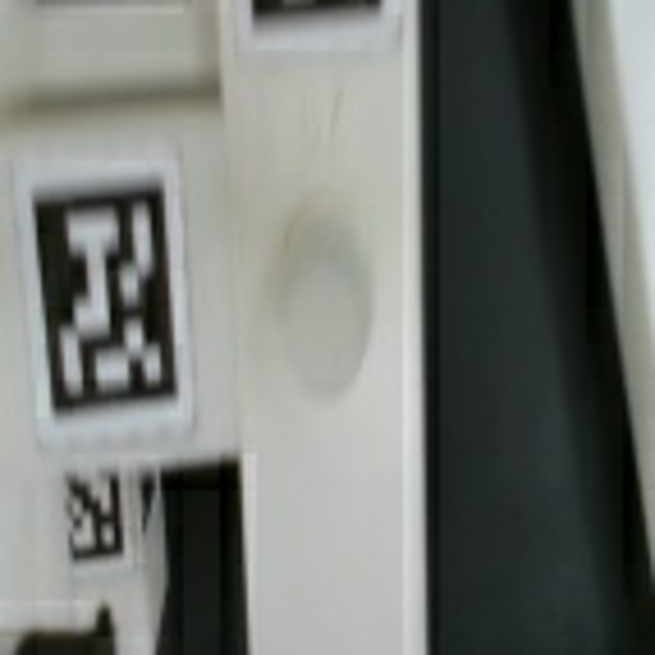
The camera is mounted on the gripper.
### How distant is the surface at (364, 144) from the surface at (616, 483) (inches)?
Around 6.0 inches.

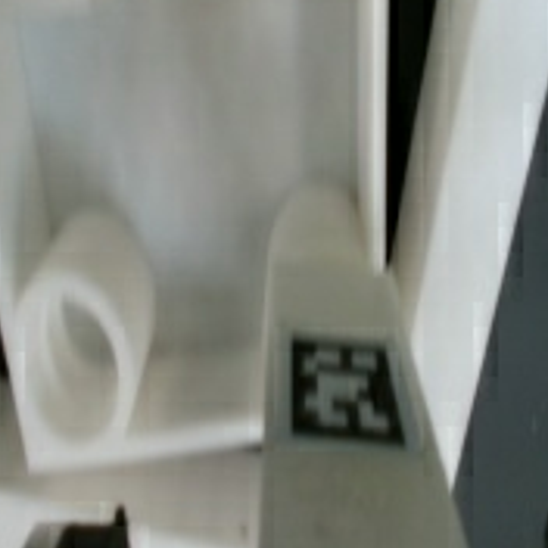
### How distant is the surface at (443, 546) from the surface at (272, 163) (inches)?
Around 3.7 inches.

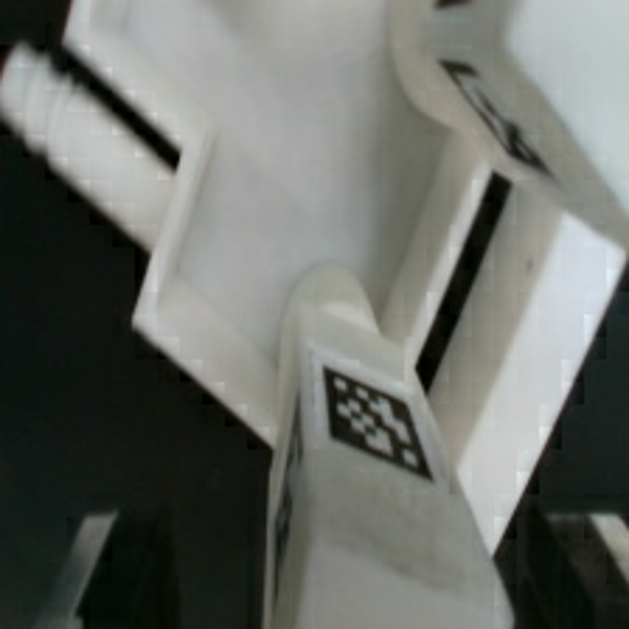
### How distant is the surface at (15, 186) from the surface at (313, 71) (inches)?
Around 3.7 inches.

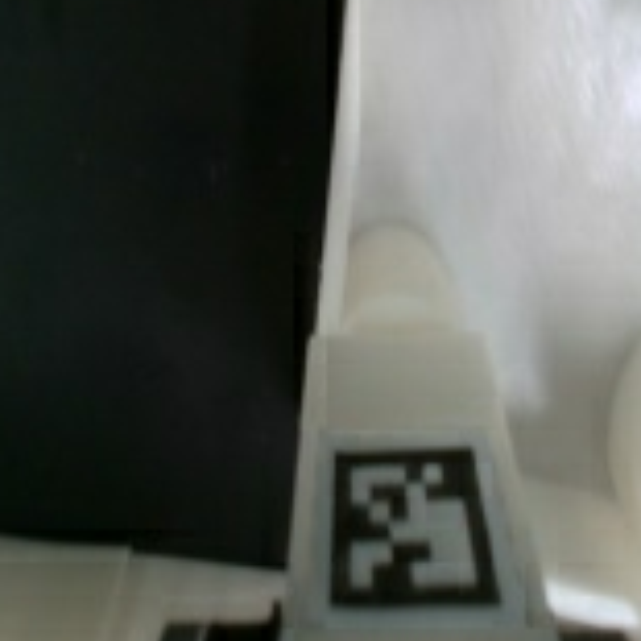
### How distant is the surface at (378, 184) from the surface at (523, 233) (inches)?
Around 1.3 inches.

